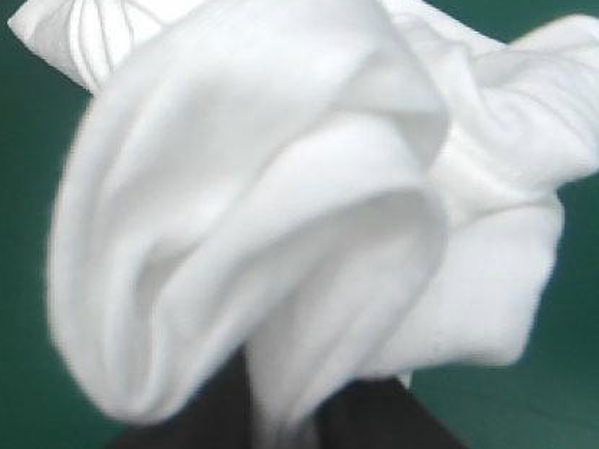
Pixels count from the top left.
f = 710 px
(1) Ranking the point at <509, 425> and the point at <288, 419> by distance from the camera, which comes out farther? Reply in plain English.
Solution: the point at <509, 425>
(2) Is the point at <28, 286> nearer to the point the photo was taken from than the point at <497, 428>? Yes or no?
Solution: no
(3) If you measured from the camera, would the point at <548, 390> or the point at <55, 382> be closer? Reply in plain English.
Solution: It looks like the point at <548, 390> is nearer.
(4) Determine the distance from the point at <548, 390> to the point at <497, 428>. Answer in meters. Reply in plain English.
Solution: They're about 0.02 metres apart.
(5) Give me the depth of the point at <267, 373>. Answer in meters. Reply in plain English.
Solution: Looks like 0.09 metres.
(6) Any idea how far the point at <509, 425> is from the point at <288, 419>? Answer in meters. Reply in plain English.
Solution: About 0.18 metres.
